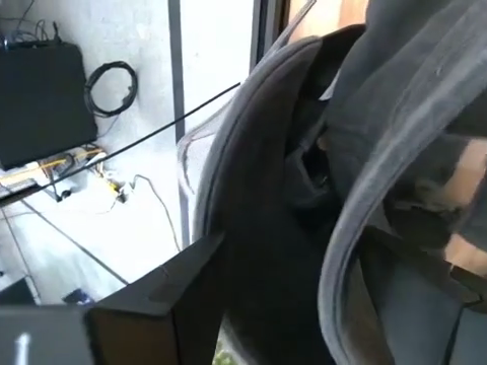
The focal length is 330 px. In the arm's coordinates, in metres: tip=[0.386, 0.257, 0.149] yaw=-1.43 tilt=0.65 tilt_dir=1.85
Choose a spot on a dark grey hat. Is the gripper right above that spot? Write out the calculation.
Dark grey hat: pixel (346, 253)
Spot straight below the gripper: (336, 208)
Error right in the picture ≈ 0.022 m
Error up in the picture ≈ 0.013 m, after correcting for the viewing angle (in raw pixels, the point is below the landing spot)
Picture right, in the arm's axes = (cos(yaw), sin(yaw)) = (cos(-1.43), sin(-1.43)) = (0.140, -0.990)
Picture up, in the arm's axes = (-sin(yaw), cos(yaw)) = (0.990, 0.140)
Move = error right * picture right + error up * picture up = 0.022 * (0.140, -0.990) + 0.013 * (0.990, 0.140) = (0.016, -0.020) m
New position = tip + move = (0.386, 0.257) + (0.016, -0.020) = (0.402, 0.237) m
Length of the move = sqrt(0.016^2 + (-0.020)^2) = 0.026 m
Lined up (within 0.02 m)? 0.026 >= 0.02, so no
